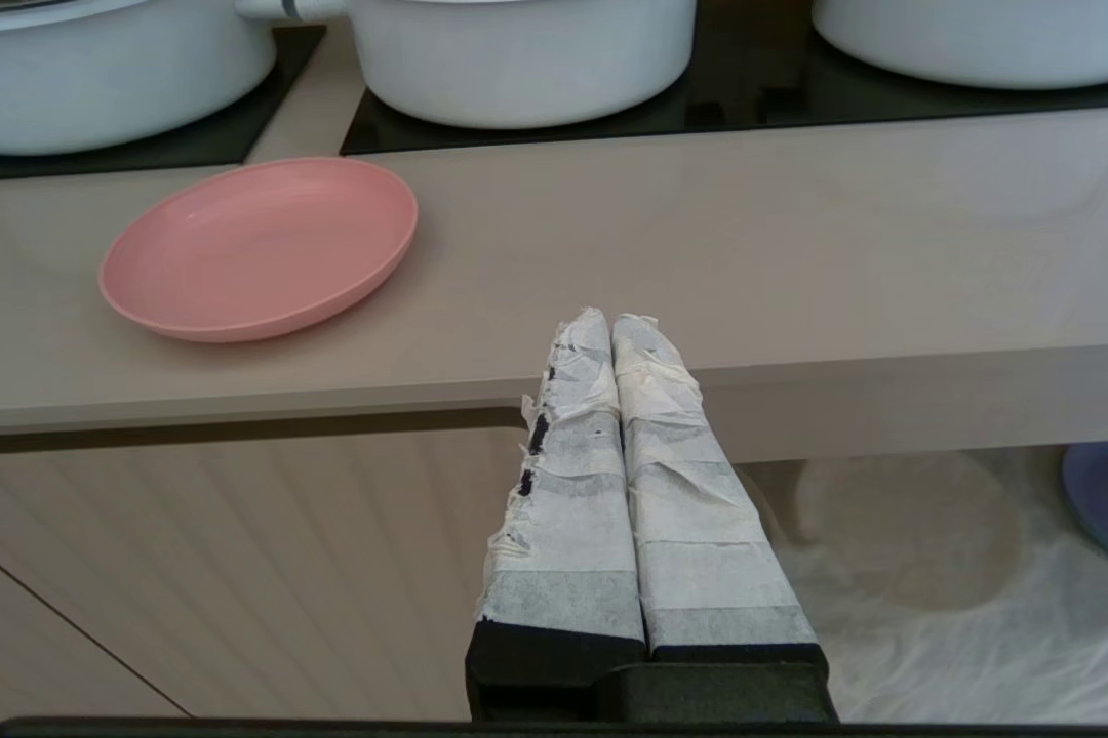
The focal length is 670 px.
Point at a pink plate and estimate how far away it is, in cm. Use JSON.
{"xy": [260, 247], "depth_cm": 45.9}
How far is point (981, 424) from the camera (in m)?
0.406
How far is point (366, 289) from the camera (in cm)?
39.5
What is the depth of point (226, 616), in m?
0.535
